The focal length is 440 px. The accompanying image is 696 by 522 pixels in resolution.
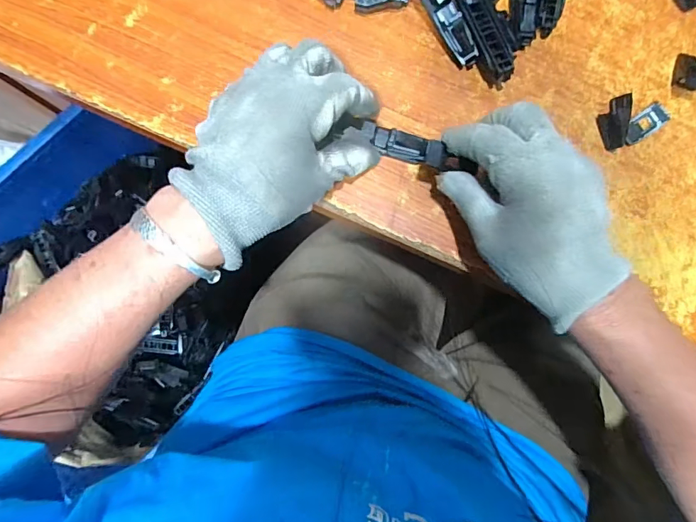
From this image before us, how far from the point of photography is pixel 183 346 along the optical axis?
2.180 feet

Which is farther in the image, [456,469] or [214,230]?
[456,469]

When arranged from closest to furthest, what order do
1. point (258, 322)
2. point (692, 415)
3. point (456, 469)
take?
point (692, 415), point (456, 469), point (258, 322)

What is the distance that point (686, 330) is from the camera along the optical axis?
31.8 cm

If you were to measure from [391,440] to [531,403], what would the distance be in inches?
7.64

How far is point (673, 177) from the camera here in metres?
0.328

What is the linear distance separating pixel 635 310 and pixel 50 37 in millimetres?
429

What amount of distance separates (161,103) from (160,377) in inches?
19.05

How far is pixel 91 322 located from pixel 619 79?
16.01 inches

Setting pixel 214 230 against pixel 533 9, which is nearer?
pixel 214 230

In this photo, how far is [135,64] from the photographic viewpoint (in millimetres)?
330

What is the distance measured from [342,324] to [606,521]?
0.352m

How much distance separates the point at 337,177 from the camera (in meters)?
0.291

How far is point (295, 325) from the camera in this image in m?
0.421

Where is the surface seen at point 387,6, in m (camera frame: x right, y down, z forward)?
(0.031, -0.193, 0.330)

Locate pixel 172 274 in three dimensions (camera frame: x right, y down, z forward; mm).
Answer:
(-96, 7, 253)

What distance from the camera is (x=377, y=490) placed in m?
0.256

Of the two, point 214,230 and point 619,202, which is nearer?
point 214,230

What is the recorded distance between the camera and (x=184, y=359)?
674mm

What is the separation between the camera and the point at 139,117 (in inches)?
12.84

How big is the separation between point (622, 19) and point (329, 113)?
0.267m

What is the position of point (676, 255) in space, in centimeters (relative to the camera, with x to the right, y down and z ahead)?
(25.5, -0.4, 32.3)

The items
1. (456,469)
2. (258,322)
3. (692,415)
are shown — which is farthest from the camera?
(258,322)
